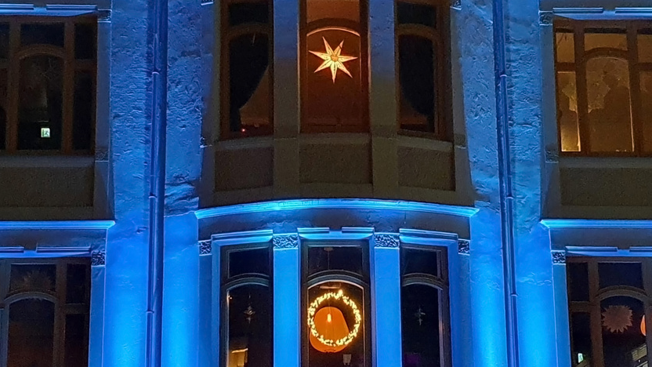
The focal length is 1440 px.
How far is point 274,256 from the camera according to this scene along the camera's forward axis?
1810 centimetres

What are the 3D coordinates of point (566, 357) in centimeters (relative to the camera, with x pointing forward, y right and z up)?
(1862, 309, -224)

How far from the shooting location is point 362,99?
1875 centimetres

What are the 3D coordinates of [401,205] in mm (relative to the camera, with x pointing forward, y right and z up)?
(18193, 954, -280)

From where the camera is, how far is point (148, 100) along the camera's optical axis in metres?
19.1

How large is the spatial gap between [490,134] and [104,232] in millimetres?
5240

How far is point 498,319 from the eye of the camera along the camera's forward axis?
1854cm

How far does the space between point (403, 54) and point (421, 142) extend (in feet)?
4.22

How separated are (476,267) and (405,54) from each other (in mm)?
2970

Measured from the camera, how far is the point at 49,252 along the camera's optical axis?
18.7m

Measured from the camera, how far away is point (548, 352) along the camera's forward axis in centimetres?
1860

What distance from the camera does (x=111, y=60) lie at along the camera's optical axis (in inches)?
758

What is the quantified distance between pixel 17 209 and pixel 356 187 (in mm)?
4438

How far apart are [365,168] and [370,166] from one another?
2.5 inches

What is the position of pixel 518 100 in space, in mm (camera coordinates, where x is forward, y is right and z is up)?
(19354, 2590, 1113)

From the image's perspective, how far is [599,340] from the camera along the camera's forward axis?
18.9 m

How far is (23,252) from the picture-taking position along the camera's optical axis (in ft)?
61.2

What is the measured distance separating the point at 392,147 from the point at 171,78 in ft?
10.4
